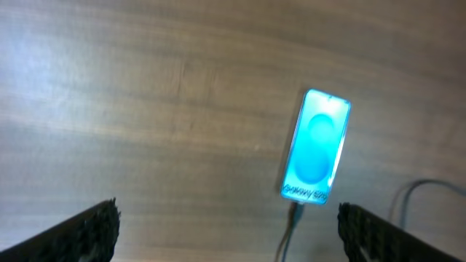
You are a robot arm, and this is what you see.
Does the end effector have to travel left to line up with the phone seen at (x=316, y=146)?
nope
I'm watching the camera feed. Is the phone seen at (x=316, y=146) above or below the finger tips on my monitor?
above
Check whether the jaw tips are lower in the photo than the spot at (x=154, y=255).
nope
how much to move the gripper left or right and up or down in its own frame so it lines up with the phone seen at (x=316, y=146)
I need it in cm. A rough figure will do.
right 11, then down 8
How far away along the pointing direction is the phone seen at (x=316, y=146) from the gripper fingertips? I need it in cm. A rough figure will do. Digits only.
20
